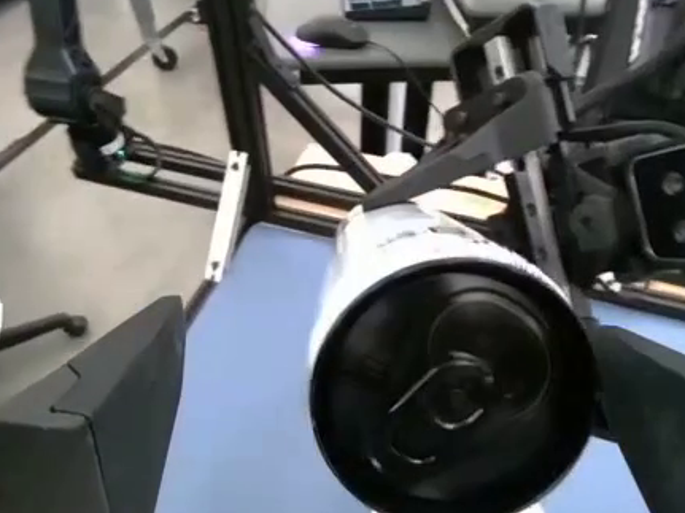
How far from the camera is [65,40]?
0.615 meters

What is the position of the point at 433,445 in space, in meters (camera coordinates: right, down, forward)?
(0.018, 0.038, 0.103)

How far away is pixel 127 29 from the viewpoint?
2.916 meters

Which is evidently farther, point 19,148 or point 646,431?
point 19,148

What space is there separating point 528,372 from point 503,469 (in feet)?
0.070

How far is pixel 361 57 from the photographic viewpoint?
33.59 inches

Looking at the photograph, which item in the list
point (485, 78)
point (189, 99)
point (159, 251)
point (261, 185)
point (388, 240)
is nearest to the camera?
point (388, 240)

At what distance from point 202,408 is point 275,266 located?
0.193 meters

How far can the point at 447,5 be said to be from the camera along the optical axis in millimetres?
964

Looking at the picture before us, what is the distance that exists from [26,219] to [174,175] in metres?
1.422

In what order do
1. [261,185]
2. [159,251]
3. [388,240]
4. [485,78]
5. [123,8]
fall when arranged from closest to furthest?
[388,240] → [485,78] → [261,185] → [159,251] → [123,8]

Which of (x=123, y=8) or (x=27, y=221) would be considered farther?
(x=123, y=8)

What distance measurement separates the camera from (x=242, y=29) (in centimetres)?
49.5

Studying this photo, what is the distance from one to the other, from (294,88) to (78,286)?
4.569 feet

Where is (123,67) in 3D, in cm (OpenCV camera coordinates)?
(-108.8, -94.1, 262.6)

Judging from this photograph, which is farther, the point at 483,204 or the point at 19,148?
the point at 19,148

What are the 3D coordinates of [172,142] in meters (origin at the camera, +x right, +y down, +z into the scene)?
(-0.710, -0.480, 2.208)

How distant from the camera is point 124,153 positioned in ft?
2.390

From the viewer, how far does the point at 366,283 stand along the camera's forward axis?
9.7 cm

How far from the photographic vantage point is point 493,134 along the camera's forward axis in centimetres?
19.4

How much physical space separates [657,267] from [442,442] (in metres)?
0.147

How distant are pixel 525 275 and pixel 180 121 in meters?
2.408

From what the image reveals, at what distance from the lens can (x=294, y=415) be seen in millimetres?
492
